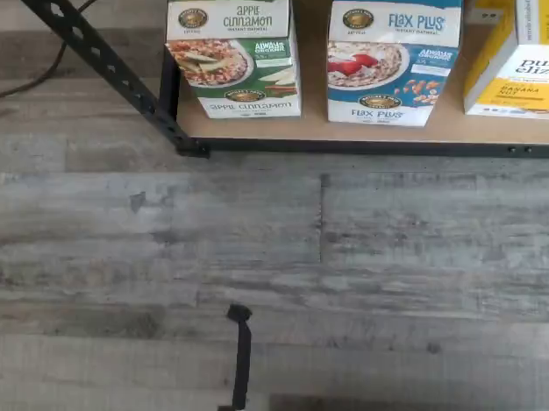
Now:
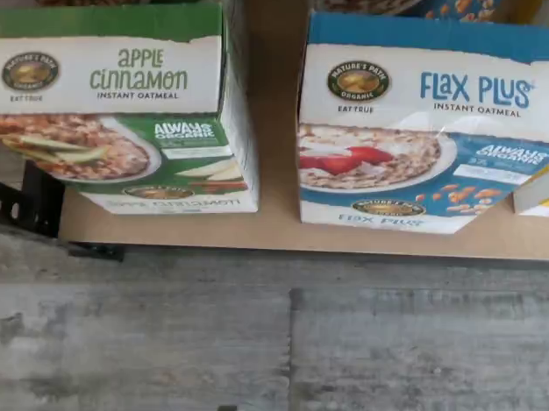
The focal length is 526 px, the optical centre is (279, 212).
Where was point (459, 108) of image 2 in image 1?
[408, 31]
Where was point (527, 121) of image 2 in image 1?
[441, 36]
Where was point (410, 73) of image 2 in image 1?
[384, 14]
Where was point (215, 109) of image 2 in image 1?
[286, 35]
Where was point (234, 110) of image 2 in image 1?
[293, 40]
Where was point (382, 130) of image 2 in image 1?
[370, 42]
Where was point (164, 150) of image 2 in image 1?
[256, 61]
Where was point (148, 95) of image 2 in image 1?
[252, 29]
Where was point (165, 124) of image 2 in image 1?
[261, 43]
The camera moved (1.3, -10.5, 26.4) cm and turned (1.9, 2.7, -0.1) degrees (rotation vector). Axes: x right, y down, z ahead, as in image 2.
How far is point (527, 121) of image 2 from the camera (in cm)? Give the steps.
Match in image 1: (441, 36)
Lens distortion: small
With the camera's turn undone = (441, 36) rotated by (-1.9, -2.7, 0.1) degrees = (413, 58)
Disparity in x = 413 - 527 = -114 px
Pixels from centre = 413 - 279 = 134 px
Depth = (focal length * move right - pixels from centre * move ahead) / disparity = (526 * 1.3 - 134 * 26.4) / (-114) = (683.8 - 3537.6) / (-114) = -2853.8 / (-114) = 25.0 cm
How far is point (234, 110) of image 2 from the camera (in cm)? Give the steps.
Match in image 1: (293, 40)
Lens distortion: small
With the camera's turn undone = (293, 40) rotated by (-1.9, -2.7, 0.1) degrees = (268, 59)
Disparity in y = 59 - 110 = -51 px
Pixels from centre = 59 - 212 = -153 px
Depth = (focal length * move down - pixels from centre * move ahead) / disparity = (526 * (-10.5) - (-153) * 26.4) / (-51) = (-5523 - (-4039.2)) / (-51) = -1483.8 / (-51) = 29.1 cm
